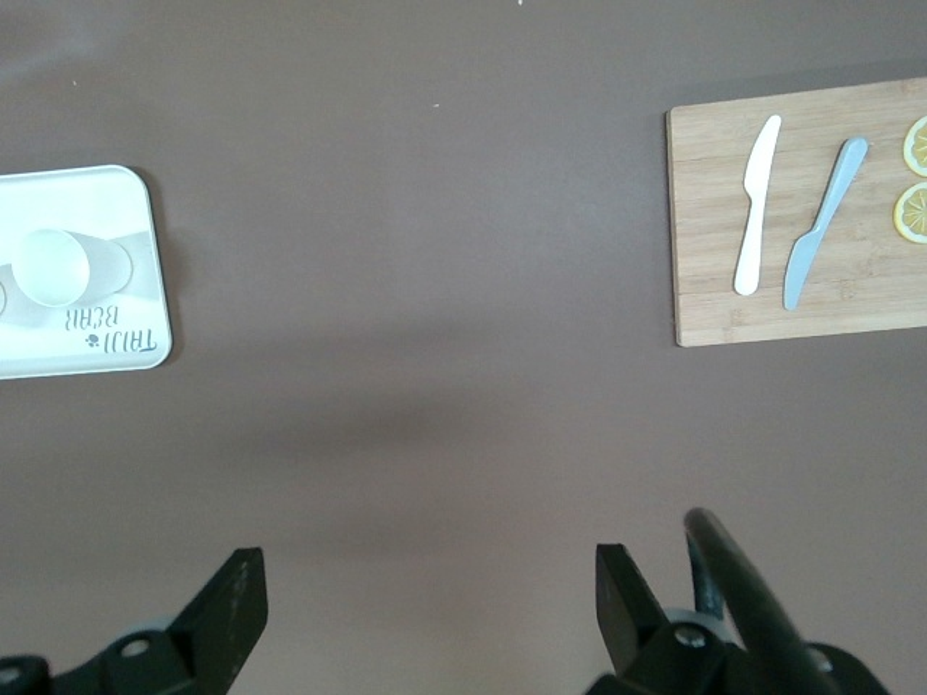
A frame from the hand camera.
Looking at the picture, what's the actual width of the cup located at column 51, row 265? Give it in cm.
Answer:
6.9 cm.
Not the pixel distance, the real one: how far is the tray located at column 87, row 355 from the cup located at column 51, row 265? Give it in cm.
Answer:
12.0 cm.
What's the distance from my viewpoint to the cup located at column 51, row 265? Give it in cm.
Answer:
55.4 cm.
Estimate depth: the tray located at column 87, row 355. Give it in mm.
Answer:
631 mm.
